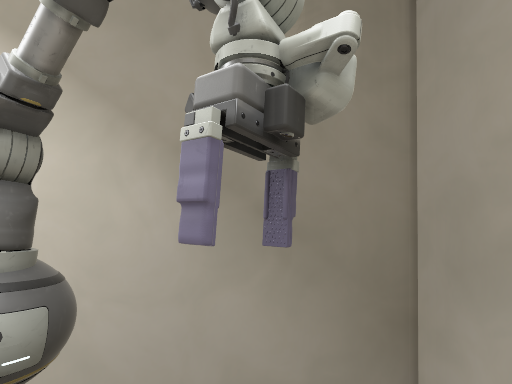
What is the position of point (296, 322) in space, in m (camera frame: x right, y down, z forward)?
(0.173, 0.558, 1.352)

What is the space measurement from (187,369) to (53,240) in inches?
29.08

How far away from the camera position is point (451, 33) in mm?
1275

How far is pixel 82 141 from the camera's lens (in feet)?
4.303

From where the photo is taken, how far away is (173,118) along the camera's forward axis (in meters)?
1.381

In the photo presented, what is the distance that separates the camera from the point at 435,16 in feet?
4.530

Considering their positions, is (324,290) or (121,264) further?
(324,290)

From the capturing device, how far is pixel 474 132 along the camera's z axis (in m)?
1.121

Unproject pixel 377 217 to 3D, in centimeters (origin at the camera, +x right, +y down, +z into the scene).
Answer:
(56.4, 11.8, 146.8)

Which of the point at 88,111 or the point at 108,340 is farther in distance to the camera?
the point at 88,111

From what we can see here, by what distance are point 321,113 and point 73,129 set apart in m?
1.332

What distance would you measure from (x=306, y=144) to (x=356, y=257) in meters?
0.562

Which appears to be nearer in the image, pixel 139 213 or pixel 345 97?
pixel 345 97

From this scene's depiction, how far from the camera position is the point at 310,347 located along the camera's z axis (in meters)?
1.348

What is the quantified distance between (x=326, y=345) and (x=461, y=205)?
784mm

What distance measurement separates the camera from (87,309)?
48.67 inches

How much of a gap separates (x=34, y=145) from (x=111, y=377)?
1.054 m

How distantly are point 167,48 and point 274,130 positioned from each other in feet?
4.518

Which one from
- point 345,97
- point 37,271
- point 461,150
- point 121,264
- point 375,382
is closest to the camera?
point 345,97

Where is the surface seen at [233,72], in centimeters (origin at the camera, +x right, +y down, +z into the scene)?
(-1.6, -8.7, 23.0)

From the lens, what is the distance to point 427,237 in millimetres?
1315

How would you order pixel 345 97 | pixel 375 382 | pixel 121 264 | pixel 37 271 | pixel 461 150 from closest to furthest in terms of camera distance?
1. pixel 345 97
2. pixel 37 271
3. pixel 461 150
4. pixel 121 264
5. pixel 375 382

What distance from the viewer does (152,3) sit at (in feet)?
4.697
